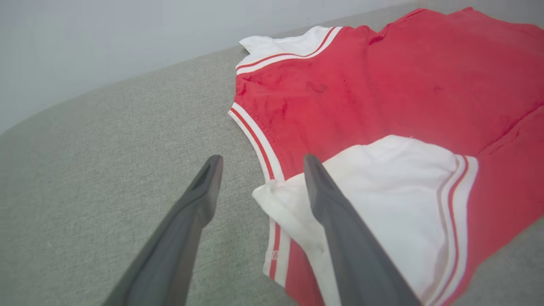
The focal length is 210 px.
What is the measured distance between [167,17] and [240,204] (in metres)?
0.44

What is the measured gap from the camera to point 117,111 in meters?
0.26

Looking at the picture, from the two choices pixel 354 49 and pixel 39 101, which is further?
pixel 39 101

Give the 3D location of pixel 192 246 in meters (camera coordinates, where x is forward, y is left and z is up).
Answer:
(0.071, 0.027, -0.035)

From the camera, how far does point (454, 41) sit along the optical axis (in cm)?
25.5

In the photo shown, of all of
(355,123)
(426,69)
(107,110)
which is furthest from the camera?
(107,110)

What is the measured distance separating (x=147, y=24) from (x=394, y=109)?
47.9cm

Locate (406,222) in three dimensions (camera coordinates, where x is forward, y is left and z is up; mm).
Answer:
(125, -83, -46)

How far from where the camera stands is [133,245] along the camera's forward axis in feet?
0.50

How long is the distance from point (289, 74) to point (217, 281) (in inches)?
8.43

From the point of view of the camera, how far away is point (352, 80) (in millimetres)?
229

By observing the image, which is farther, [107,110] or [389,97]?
[107,110]

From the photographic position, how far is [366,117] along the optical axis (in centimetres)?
19.8

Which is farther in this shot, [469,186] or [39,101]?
[39,101]

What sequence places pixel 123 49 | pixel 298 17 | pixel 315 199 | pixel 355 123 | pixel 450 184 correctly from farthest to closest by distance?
pixel 298 17 → pixel 123 49 → pixel 355 123 → pixel 450 184 → pixel 315 199

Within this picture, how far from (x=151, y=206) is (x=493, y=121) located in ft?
1.03

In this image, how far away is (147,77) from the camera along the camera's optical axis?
321mm

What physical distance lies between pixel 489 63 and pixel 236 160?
31.2cm

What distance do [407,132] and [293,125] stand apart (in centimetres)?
10.2

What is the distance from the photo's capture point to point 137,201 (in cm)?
17.4

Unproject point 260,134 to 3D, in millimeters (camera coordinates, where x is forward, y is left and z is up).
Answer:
(198, 10, 12)

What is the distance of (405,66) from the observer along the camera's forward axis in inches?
9.50

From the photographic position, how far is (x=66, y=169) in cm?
20.9
